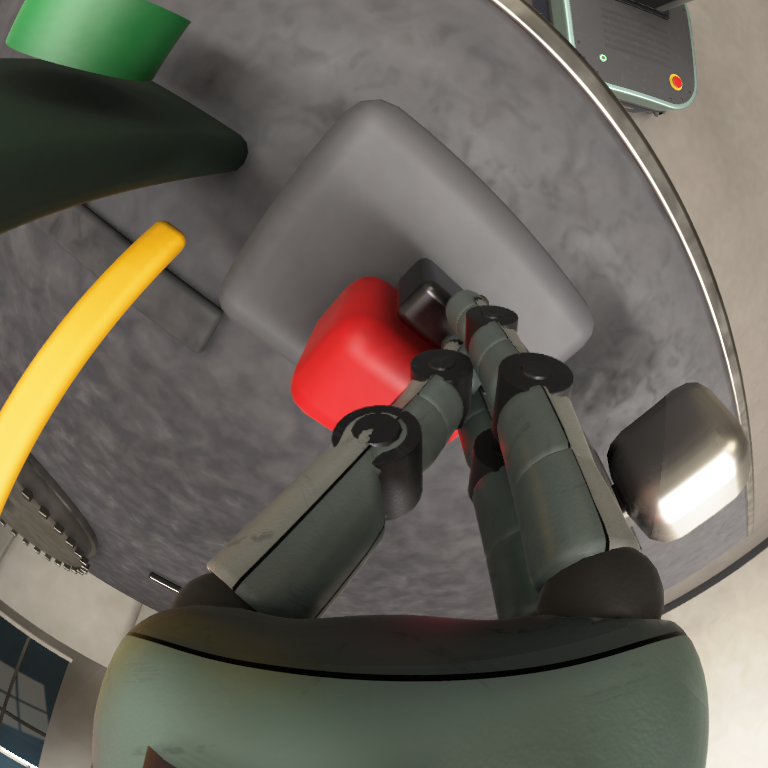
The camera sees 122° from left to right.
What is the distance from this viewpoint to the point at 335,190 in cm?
15.5

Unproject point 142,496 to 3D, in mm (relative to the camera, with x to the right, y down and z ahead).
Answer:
(-425, 198, 513)

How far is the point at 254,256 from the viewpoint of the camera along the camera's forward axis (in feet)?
0.58

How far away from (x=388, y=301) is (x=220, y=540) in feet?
1.97

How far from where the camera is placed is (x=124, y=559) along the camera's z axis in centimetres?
72.6

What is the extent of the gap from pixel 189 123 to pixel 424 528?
21.09 inches

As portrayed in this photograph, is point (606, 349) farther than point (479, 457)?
Yes

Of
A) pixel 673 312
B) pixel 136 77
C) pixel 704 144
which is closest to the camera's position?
pixel 136 77

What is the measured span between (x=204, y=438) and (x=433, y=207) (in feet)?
1.28

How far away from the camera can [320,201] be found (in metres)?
0.16

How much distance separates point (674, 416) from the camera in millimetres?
214

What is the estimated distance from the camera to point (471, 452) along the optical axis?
96 millimetres

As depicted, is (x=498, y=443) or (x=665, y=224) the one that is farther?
(x=665, y=224)

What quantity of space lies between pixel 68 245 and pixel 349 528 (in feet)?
1.35

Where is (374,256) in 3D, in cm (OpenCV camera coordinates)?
(-0.5, -6.5, 17.4)

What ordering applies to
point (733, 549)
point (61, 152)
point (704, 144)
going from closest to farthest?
point (61, 152) → point (704, 144) → point (733, 549)

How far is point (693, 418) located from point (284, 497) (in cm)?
28.4

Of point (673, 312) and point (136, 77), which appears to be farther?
point (673, 312)

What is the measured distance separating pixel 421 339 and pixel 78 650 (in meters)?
4.43

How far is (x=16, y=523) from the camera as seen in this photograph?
62.9 centimetres

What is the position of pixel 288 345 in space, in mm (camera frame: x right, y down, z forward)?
(-56, -23, 206)

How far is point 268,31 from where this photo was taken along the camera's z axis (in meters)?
0.17

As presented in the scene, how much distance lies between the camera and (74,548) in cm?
59.5
